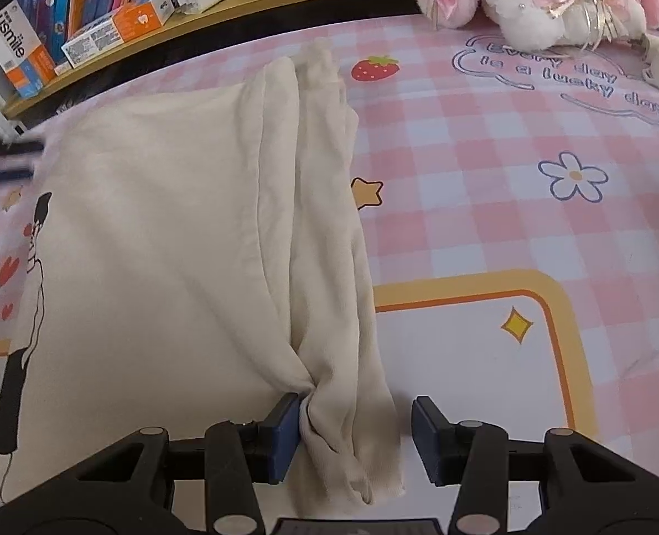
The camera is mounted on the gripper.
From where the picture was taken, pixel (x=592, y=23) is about 24.1 centimetres away.
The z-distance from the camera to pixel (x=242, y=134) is 23.7 centimetres.
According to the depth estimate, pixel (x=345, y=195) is 19.0 centimetres from the camera.
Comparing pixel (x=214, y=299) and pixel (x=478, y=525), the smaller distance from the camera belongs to pixel (x=478, y=525).
